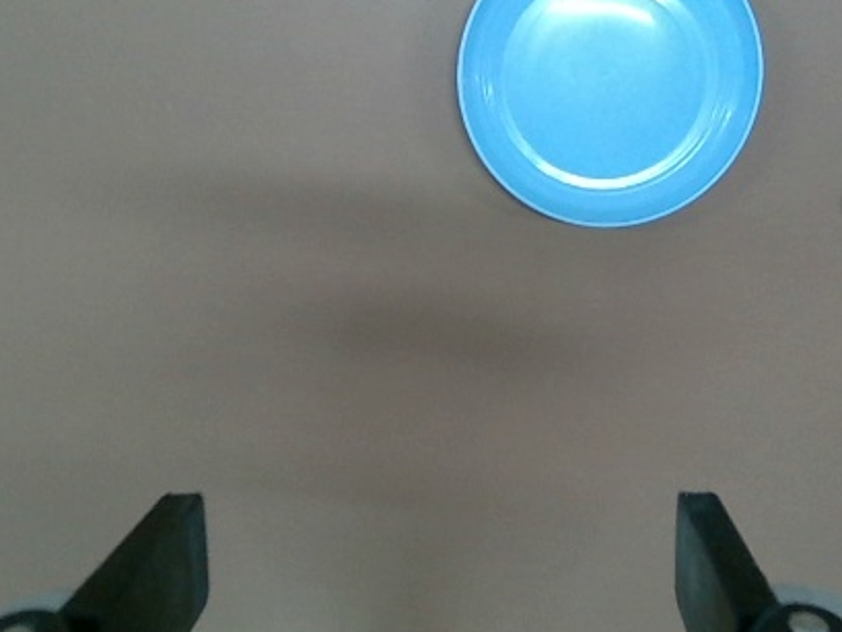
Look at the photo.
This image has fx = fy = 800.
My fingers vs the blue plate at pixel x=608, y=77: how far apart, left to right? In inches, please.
Approximately 3.4 inches right.
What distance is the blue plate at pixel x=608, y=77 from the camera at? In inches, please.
20.9 inches.
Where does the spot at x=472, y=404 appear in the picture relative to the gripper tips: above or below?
The spot at x=472, y=404 appears above the gripper tips in the picture.
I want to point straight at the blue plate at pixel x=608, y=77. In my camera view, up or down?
Direction: up.
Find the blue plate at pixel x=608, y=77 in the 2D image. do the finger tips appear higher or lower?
The finger tips are lower in the 2D image.
